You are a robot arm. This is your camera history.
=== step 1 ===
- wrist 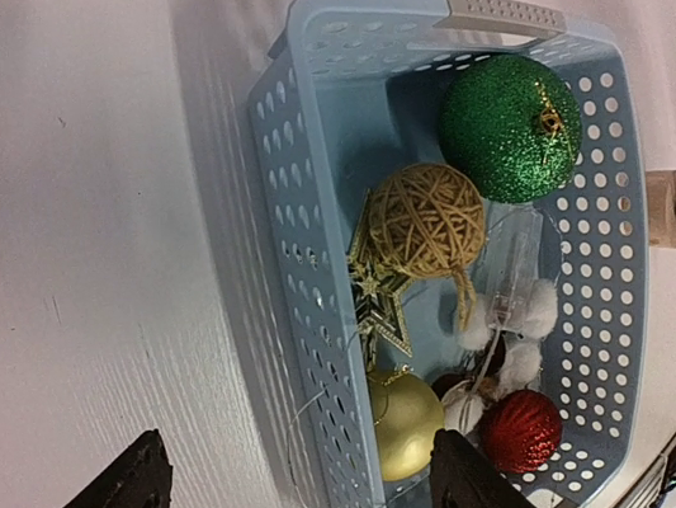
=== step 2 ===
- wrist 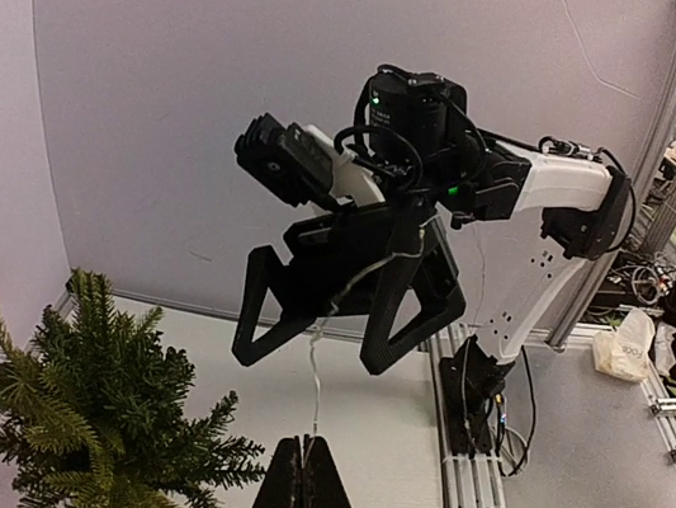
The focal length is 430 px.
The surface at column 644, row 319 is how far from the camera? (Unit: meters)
about 0.786 meters
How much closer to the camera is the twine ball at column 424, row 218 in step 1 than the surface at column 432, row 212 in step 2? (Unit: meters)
0.036 meters
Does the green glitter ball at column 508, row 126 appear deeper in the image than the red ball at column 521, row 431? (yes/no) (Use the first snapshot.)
no
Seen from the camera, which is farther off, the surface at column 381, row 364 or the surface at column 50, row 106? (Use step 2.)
the surface at column 50, row 106
